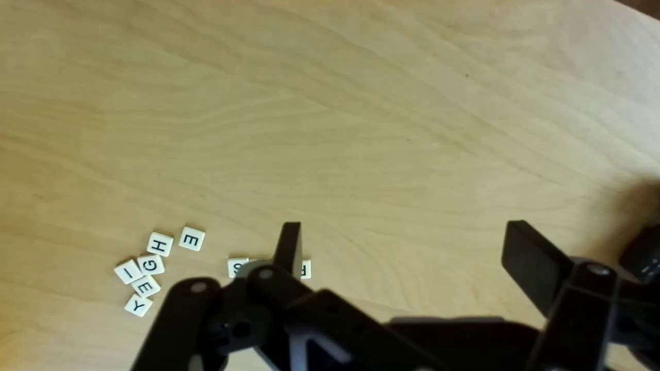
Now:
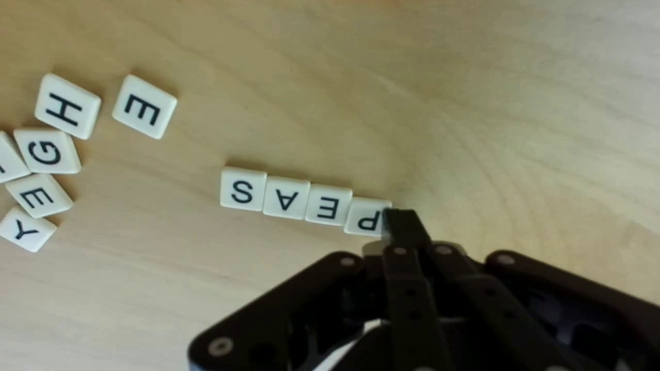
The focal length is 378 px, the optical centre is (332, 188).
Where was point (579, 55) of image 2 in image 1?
[367, 186]
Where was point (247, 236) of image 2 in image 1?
hidden
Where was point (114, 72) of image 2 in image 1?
[178, 226]
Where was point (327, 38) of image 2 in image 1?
[263, 198]
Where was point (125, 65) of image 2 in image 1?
[182, 223]
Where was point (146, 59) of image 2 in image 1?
[191, 219]
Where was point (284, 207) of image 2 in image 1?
hidden
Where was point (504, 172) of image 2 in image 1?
[359, 238]
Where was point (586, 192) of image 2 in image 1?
[402, 241]
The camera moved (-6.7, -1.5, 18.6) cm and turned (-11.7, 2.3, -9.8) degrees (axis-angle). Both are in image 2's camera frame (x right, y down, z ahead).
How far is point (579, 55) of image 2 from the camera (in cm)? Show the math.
Same point in image 1: (367, 186)
Lens distortion: small
Without the rotation = (367, 186) rotated by (11.7, -2.3, 9.8) degrees = (359, 113)
Disparity in x = 359 − 579 = -220 px
Pixels from centre = 359 − 332 = 27 px
Depth = (focal length × move right − pixels from centre × move ahead) / disparity = (378 × (-6.7) − 27 × 18.6) / (-220) = (-2532.6 − 502.2) / (-220) = -3034.8 / (-220) = 13.8 cm
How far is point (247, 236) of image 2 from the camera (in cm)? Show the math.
Same point in image 1: hidden, so can't triangulate
Depth ≈ 18.1 cm
